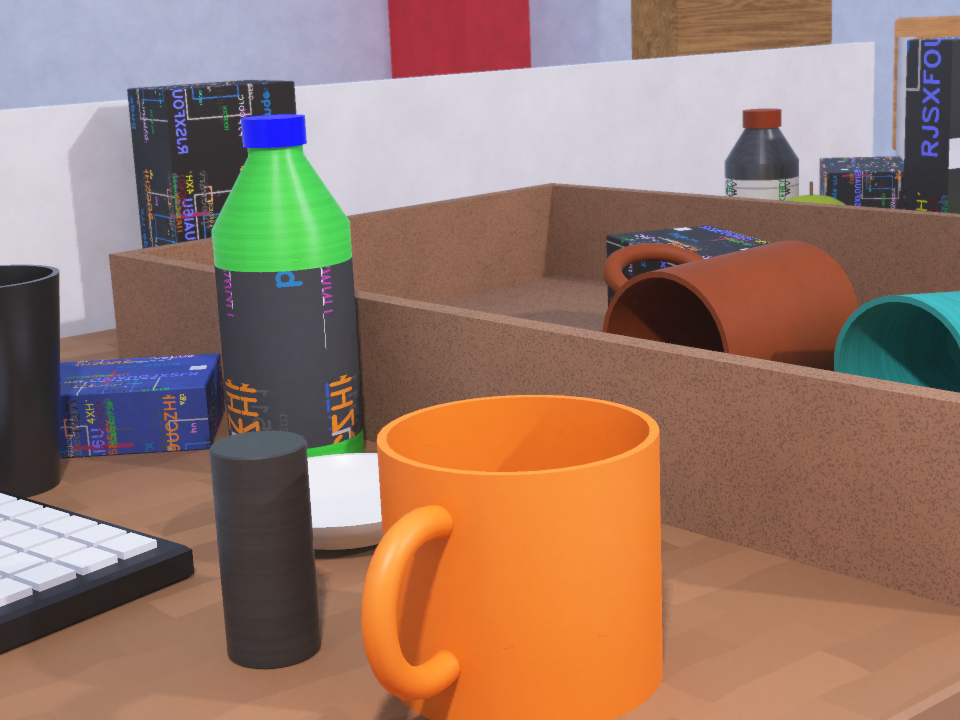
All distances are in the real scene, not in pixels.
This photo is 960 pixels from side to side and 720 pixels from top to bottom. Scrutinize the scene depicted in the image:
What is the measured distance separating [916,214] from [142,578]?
22.91 inches

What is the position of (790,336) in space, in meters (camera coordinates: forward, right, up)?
(0.737, 0.155, 0.012)

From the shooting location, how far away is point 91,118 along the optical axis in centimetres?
104.5

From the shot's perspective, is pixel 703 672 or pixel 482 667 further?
pixel 703 672

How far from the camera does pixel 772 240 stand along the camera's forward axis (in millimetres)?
1024

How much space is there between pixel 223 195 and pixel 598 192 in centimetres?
29.4

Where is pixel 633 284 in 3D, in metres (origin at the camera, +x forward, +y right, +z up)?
(0.741, 0.077, 0.038)

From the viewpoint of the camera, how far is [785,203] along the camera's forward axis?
3.318 ft

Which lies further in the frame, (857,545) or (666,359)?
(666,359)

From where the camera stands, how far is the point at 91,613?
21.53 inches

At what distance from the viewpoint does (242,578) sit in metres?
0.492

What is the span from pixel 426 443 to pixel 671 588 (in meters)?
0.118

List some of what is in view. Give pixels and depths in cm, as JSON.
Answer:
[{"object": "box", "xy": [140, 405], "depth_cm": 74.9}, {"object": "bottle", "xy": [287, 296], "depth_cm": 68.0}]

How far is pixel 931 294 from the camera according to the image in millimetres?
701

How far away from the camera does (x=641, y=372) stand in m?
0.614

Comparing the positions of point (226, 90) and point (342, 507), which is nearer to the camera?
point (342, 507)

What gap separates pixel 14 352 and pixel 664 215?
556mm

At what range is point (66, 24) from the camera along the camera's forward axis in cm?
383.1
